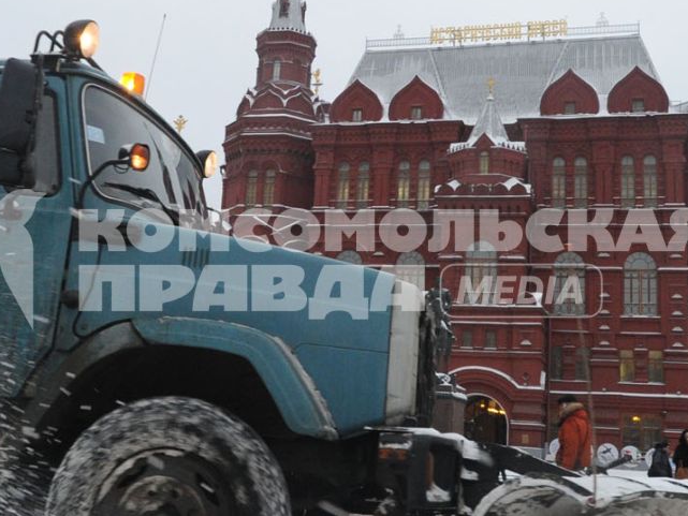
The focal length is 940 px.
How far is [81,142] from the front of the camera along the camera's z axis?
14.8 ft

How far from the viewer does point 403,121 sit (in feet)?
147

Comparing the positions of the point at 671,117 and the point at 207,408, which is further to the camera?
the point at 671,117

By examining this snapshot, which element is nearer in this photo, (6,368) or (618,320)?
(6,368)

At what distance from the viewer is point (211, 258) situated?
4.35 meters

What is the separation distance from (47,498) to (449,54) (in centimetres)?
4836

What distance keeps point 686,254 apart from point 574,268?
4.53m

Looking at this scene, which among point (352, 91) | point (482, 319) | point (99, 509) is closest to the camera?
point (99, 509)

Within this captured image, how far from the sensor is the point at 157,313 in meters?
4.24

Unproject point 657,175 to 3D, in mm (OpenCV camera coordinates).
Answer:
(13753, -3660, 42223)

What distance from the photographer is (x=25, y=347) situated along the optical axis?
421 centimetres

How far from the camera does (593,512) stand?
404cm

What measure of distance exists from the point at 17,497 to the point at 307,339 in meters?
1.51

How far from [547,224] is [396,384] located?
3736cm

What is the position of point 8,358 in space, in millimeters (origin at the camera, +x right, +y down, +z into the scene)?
(-1532, 457, 4199)

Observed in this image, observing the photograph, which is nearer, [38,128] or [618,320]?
[38,128]

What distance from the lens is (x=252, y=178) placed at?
148 ft

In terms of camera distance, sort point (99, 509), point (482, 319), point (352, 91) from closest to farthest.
point (99, 509)
point (482, 319)
point (352, 91)

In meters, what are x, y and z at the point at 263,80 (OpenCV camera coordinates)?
(-4.10, -8.86, 46.86)

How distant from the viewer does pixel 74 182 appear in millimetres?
4418

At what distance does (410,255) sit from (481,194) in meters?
3.97

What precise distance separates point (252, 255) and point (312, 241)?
33.9m

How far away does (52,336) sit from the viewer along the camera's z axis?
166 inches
